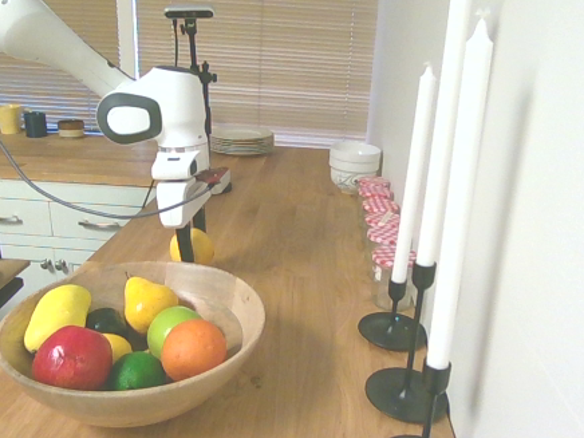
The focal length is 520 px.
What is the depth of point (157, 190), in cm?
83.8
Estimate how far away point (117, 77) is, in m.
0.94
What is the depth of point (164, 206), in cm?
83.9
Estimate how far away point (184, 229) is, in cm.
89.8
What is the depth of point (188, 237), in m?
0.91
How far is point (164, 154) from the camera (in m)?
0.87
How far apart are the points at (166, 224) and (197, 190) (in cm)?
10.5
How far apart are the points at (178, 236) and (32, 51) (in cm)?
38.2
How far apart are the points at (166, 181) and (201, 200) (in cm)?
11.8
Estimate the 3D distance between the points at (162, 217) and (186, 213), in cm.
4.3
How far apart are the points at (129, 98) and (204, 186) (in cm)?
21.7
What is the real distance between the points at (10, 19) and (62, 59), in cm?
12.0
